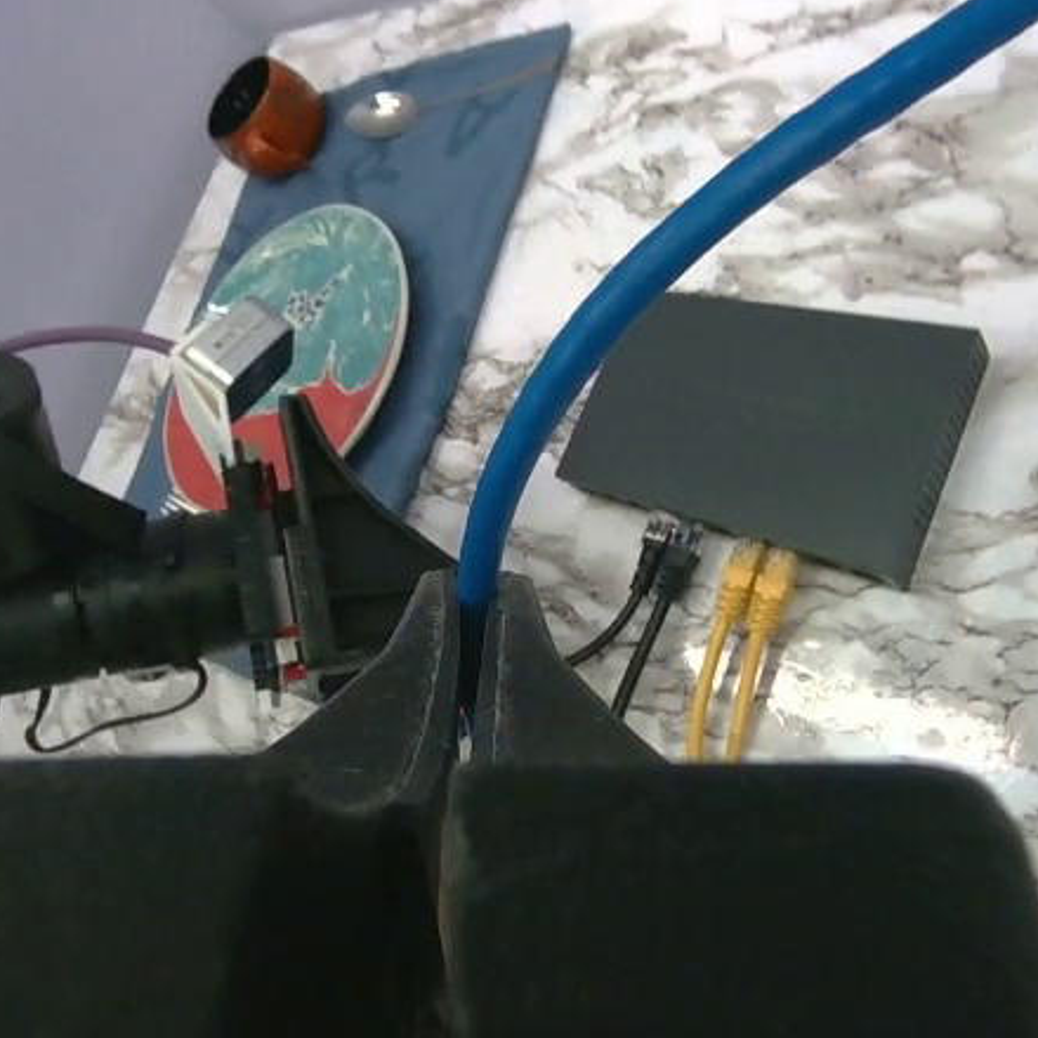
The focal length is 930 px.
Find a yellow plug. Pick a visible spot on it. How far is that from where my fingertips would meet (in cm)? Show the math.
Where the fingertips would meet: pixel (482, 599), depth ≈ 14.9 cm
Yellow plug: pixel (779, 572), depth ≈ 36.1 cm
Ahead = object depth - fingertip depth = 36.1 - 14.9 = 21.2 cm
Right of the fingertips ≈ 10.7 cm
Down from the fingertips ≈ 1.8 cm
Total distance = sqrt(ahead^2 + right^2 + down^2) = sqrt(21.2^2 + 10.7^2 + 1.8^2) = 23.8 cm
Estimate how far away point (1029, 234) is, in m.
0.37
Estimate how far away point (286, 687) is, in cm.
33.6
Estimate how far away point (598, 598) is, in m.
0.42
